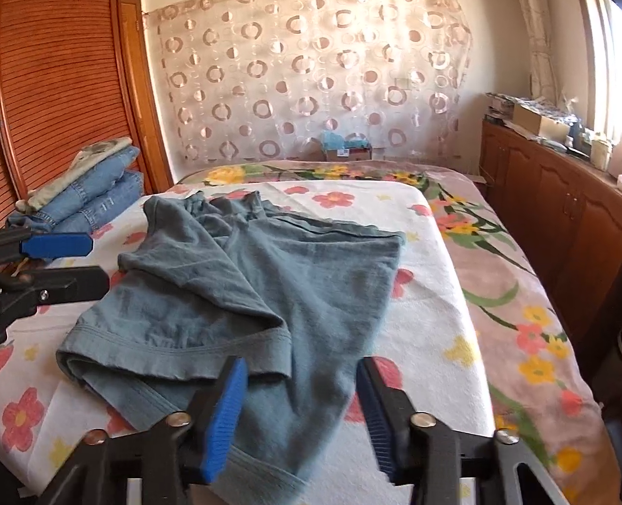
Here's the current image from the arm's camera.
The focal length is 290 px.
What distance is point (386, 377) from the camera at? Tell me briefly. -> The z-distance from the camera to point (386, 377) is 15 centimeters.
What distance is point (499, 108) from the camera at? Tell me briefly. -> The z-distance from the camera to point (499, 108) is 155 centimeters.
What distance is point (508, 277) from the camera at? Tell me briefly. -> The z-distance from the camera to point (508, 277) is 62 centimeters.
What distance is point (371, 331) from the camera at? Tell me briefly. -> The z-distance from the camera to point (371, 331) is 17 centimeters.
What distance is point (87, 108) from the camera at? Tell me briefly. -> The z-distance from the camera to point (87, 108) is 88 centimeters.
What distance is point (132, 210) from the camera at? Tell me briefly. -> The z-distance from the camera to point (132, 210) is 45 centimeters.
